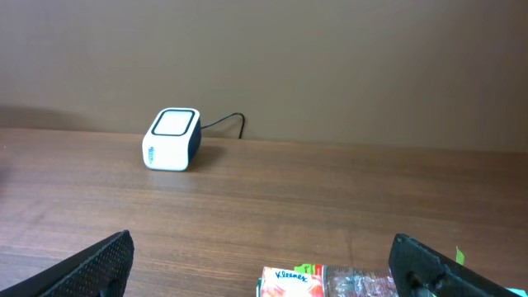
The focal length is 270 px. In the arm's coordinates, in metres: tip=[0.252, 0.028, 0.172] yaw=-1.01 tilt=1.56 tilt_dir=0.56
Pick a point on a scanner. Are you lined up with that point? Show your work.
Scanner: at (172, 138)
Where the gripper would land, going straight down: below the picture
Gap right in the picture: about -0.169 m
Gap up in the picture: about 0.386 m
Picture right, in the arm's axes = (cos(yaw), sin(yaw)) = (cos(-1.01), sin(-1.01)) = (0.532, -0.847)
Picture up, in the arm's axes = (-sin(yaw), cos(yaw)) = (0.847, 0.532)
Move = gap right * picture right + gap up * picture up = -0.169 * (0.532, -0.847) + 0.386 * (0.847, 0.532) = (0.237, 0.348) m
Target = tip + move = (0.252, 0.028) + (0.237, 0.348) = (0.489, 0.376) m
Distance to move = sqrt(0.237^2 + 0.348^2) = 0.421 m
Lined up (within 0.02 m)? 0.421 >= 0.02, so no
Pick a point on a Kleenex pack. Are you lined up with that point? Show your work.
Kleenex pack: at (294, 279)
Where the gripper would land, going straight down: below the picture
Gap right in the picture: about 0.030 m
Gap up in the picture: about 0.095 m
Picture right, in the arm's axes = (cos(yaw), sin(yaw)) = (cos(-1.01), sin(-1.01)) = (0.532, -0.847)
Picture up, in the arm's axes = (-sin(yaw), cos(yaw)) = (0.847, 0.532)
Move = gap right * picture right + gap up * picture up = 0.030 * (0.532, -0.847) + 0.095 * (0.847, 0.532) = (0.096, 0.025) m
Target = tip + move = (0.252, 0.028) + (0.096, 0.025) = (0.348, 0.053) m
Distance to move = sqrt(0.096^2 + 0.025^2) = 0.099 m
Lined up (within 0.02 m)? 0.099 >= 0.02, so no
